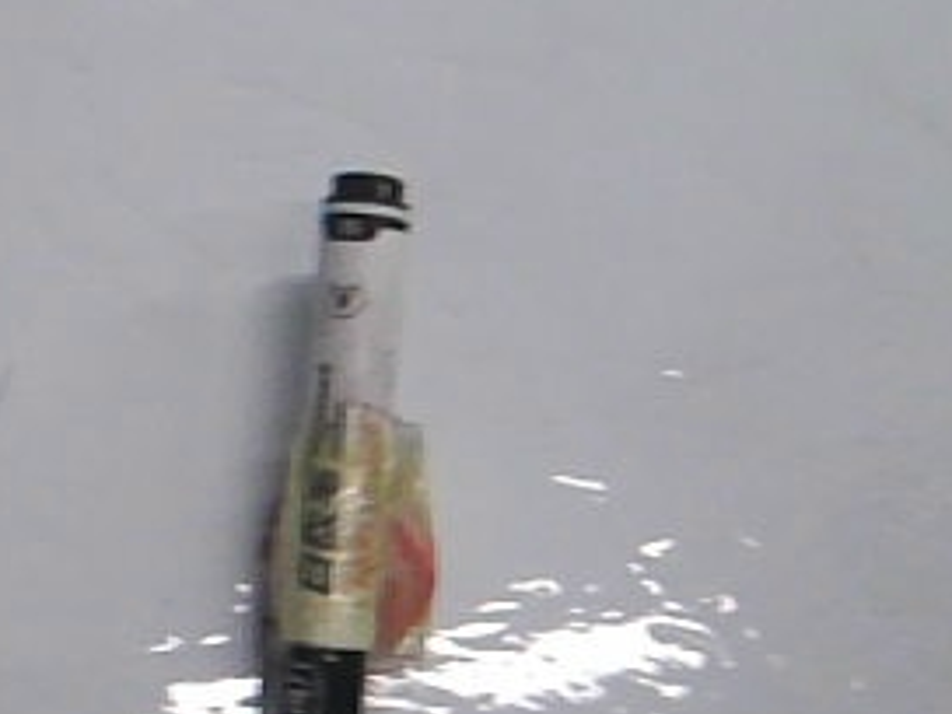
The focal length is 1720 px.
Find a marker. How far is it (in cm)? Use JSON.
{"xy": [330, 551], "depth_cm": 28.3}
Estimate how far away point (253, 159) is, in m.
0.312
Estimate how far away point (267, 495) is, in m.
0.308
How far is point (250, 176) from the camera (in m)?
0.312
